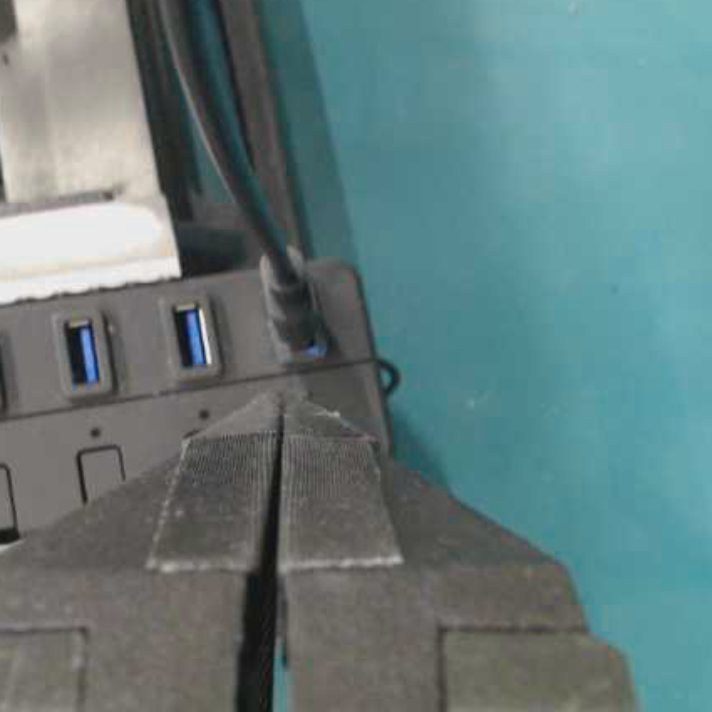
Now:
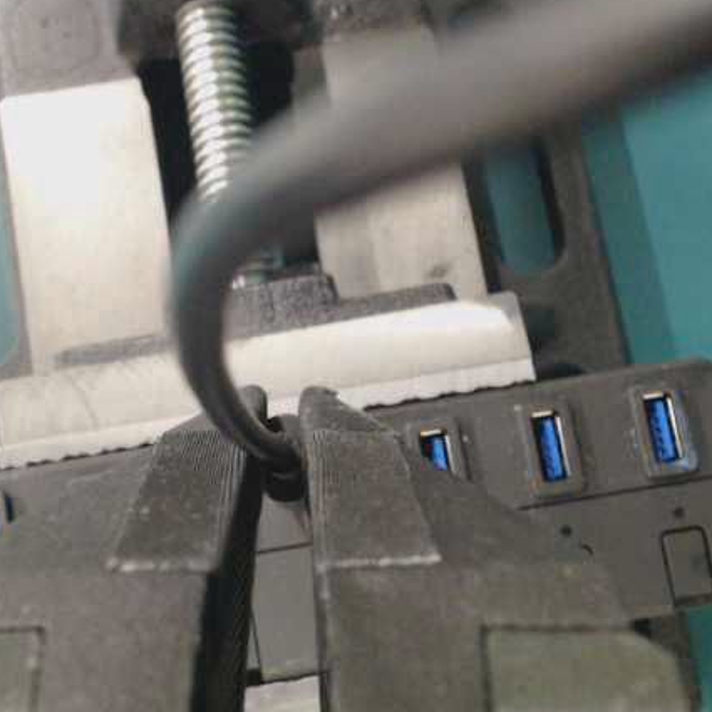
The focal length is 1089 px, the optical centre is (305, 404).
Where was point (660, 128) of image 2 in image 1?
[352, 74]
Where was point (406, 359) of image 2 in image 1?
[58, 255]
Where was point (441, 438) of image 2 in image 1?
[88, 329]
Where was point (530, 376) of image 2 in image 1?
[175, 272]
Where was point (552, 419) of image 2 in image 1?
[195, 312]
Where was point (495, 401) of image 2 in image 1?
[141, 295]
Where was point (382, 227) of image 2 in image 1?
[65, 146]
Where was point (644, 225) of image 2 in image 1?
[335, 162]
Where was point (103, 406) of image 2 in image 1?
out of view
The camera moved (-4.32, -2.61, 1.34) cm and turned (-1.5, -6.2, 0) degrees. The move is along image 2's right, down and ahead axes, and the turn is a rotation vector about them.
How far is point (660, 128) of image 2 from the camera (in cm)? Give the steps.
Match in image 1: (352, 74)
Lens distortion: small
With the camera's turn undone = (352, 74) rotated by (1.5, 6.2, 0) degrees = (472, 39)
Disparity in x = 472 - 660 = -188 px
Pixels from centre = 472 - 305 = 167 px
Depth = (focal length * move right - pixels from centre * move ahead) / disparity = (1089 * (-4.32) - 167 * 1.34) / (-188) = (-4704.48 - 223.78) / (-188) = -4928.26 / (-188) = 26.2 cm
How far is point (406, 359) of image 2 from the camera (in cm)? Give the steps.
Match in image 1: (58, 255)
Lens distortion: small
With the camera's turn undone = (58, 255) rotated by (1.5, 6.2, 0) degrees = (179, 229)
Disparity in x = 179 - 406 = -227 px
Pixels from centre = 179 - 305 = -126 px
Depth = (focal length * move right - pixels from centre * move ahead) / disparity = (1089 * (-4.32) - (-126) * 1.34) / (-227) = (-4704.48 - (-168.84)) / (-227) = -4535.64 / (-227) = 20.0 cm
